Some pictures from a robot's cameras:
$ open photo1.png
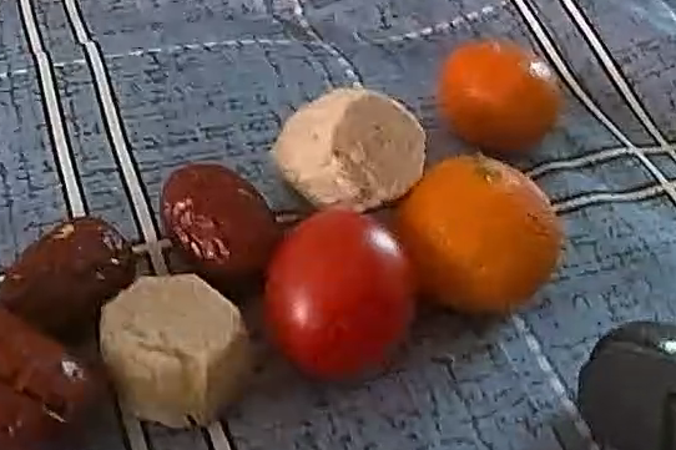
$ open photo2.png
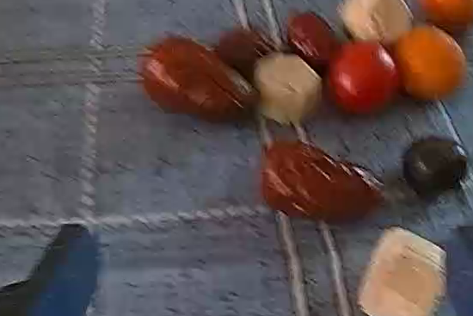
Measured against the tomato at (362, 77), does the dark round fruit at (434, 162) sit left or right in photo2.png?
Right

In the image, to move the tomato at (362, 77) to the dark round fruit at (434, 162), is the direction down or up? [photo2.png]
Down

